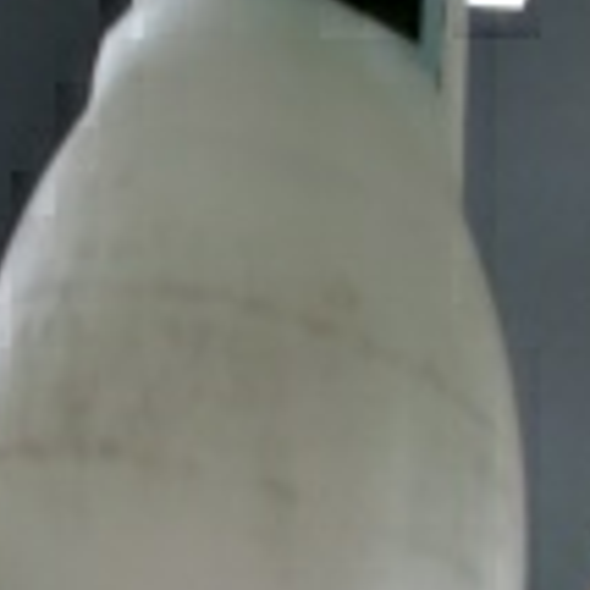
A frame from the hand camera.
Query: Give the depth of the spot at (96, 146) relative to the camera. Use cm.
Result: 8.9
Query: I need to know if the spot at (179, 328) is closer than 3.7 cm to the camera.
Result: No
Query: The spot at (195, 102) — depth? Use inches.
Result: 3.4
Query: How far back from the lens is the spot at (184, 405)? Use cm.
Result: 7.7
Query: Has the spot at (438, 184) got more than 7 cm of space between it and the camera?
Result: Yes
